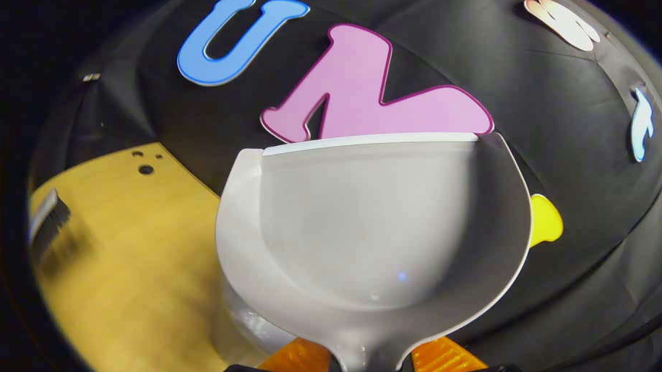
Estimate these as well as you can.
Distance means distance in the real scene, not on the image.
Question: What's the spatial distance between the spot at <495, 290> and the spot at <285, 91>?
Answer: Close to 46.1 centimetres.

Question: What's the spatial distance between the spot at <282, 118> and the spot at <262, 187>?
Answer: Close to 30.9 centimetres.

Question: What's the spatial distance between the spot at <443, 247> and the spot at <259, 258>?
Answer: Close to 12.4 centimetres.

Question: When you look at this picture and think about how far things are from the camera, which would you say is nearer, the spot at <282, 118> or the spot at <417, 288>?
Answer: The closer one is the spot at <417, 288>.

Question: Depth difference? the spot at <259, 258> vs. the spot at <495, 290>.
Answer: Looks like 6.3 centimetres.

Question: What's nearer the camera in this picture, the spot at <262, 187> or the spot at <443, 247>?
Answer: It looks like the spot at <443, 247> is nearer.

